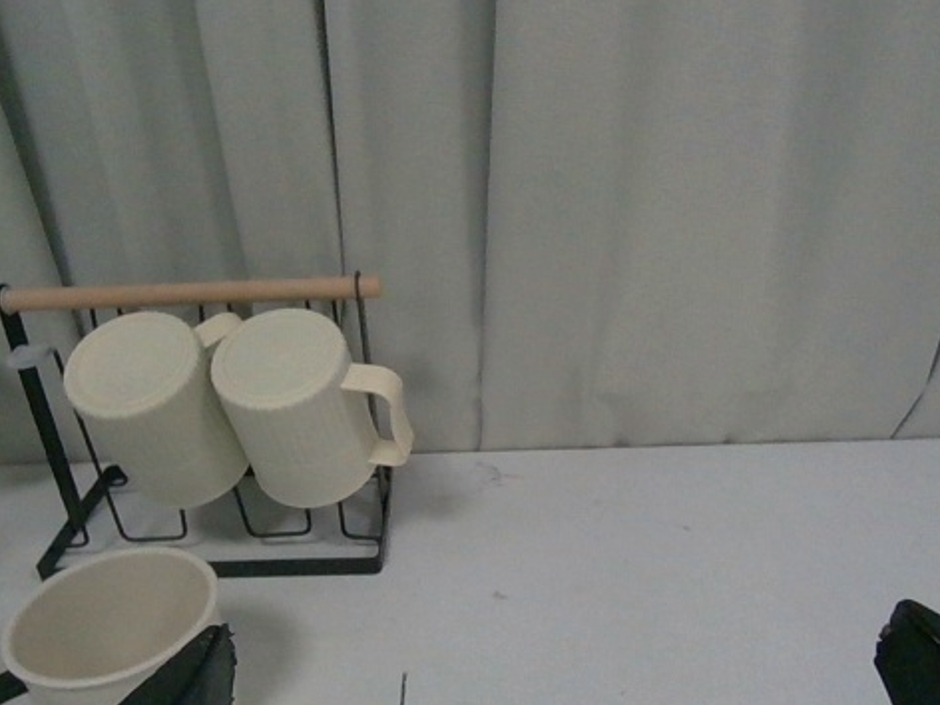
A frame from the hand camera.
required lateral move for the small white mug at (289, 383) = left
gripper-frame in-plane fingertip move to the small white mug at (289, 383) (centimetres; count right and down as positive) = [-10.1, 11.1]
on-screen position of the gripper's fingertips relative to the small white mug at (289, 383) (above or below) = below
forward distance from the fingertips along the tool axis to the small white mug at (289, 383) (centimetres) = 30.9
